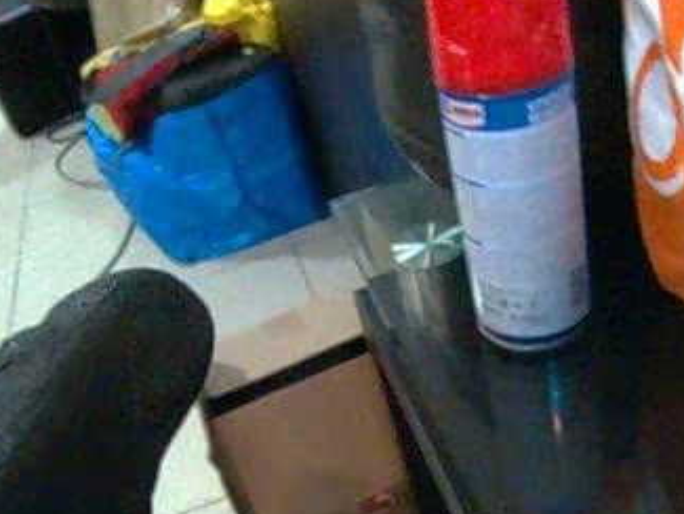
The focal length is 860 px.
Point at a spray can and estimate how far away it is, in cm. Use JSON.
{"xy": [499, 24], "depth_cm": 33.7}
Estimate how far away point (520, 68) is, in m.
0.345
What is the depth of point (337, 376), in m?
0.856
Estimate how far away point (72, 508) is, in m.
0.070
